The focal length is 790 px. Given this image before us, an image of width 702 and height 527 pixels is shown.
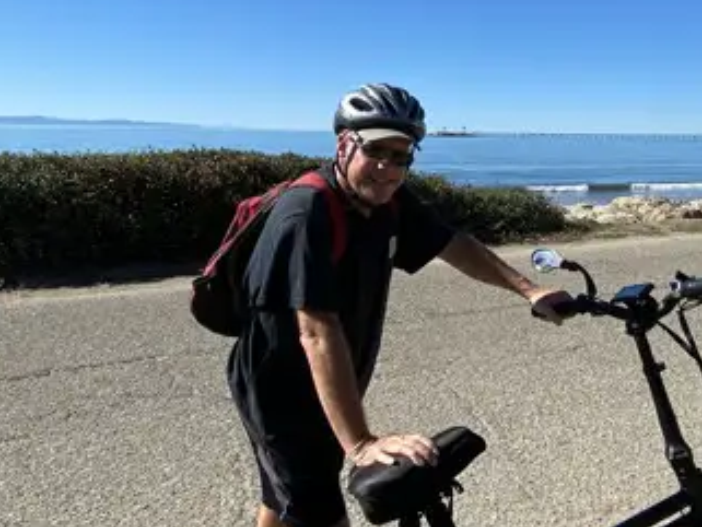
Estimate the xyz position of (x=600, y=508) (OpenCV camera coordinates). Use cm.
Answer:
(125, 121, 390)

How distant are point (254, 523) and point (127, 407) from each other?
1877 mm

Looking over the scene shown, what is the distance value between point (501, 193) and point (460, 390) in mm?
8473

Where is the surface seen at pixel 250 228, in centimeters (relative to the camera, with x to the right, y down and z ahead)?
(-28, -11, 240)

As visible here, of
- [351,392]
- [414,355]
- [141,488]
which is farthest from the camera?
[414,355]

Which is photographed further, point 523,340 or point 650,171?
point 650,171

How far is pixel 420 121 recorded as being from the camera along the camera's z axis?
221cm

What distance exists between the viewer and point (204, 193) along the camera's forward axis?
425 inches

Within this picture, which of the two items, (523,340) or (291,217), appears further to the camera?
(523,340)

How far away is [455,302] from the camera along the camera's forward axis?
27.5ft

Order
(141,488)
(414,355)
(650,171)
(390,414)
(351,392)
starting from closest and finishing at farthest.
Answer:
(351,392), (141,488), (390,414), (414,355), (650,171)

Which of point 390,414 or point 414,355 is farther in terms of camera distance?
point 414,355

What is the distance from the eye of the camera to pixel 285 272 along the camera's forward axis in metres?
2.15

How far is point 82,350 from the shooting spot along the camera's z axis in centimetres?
702

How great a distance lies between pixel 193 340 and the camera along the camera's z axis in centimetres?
722

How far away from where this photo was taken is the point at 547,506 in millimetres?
3967

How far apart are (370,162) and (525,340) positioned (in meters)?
5.07

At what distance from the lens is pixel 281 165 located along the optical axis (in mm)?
11744

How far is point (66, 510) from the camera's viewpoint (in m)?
4.31

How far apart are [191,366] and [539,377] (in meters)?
2.66

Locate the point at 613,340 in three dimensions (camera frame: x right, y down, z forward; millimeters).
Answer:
(2355, 689, 6886)

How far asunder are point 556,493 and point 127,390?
3.22 metres

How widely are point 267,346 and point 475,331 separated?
5.17m
